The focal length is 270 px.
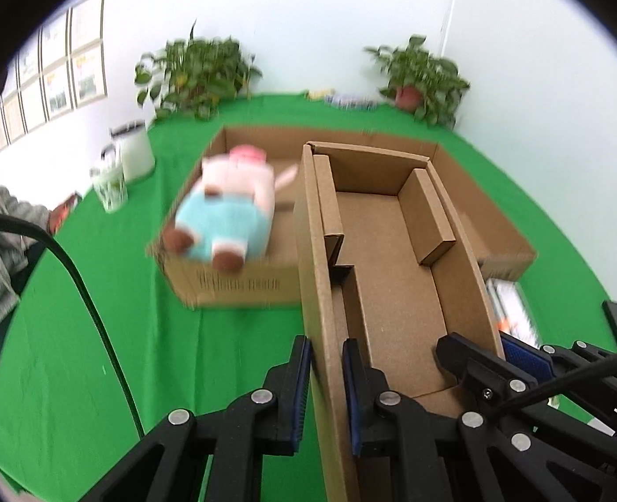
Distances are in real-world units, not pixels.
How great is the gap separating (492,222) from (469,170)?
1.189 ft

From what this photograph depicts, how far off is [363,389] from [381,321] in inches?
2.37

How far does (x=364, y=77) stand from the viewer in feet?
3.52

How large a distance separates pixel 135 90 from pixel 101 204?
0.96 m

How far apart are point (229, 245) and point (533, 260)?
0.36 meters

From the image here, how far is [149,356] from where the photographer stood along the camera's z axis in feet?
0.71

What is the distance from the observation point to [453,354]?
108 mm

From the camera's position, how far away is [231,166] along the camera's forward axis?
0.28 m

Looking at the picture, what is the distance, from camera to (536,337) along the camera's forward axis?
8.54 inches

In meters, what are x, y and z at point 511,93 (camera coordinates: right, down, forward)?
(0.663, -0.558, 0.605)

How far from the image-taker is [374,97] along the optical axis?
1.15m

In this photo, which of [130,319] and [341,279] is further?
[130,319]

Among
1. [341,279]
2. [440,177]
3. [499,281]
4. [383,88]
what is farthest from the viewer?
[383,88]

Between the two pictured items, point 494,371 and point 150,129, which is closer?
point 494,371

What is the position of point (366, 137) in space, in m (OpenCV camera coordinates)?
(0.111, -0.226, 0.494)

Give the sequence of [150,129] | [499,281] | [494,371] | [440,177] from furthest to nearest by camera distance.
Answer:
1. [150,129]
2. [440,177]
3. [499,281]
4. [494,371]

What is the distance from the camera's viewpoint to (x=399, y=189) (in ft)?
0.56

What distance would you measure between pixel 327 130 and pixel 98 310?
473 mm

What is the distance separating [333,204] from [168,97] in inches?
35.61

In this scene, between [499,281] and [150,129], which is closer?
[499,281]

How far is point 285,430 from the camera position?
0.06m

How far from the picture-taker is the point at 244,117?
2.534 ft

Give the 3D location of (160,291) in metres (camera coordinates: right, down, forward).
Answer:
(-0.168, 0.042, 0.270)
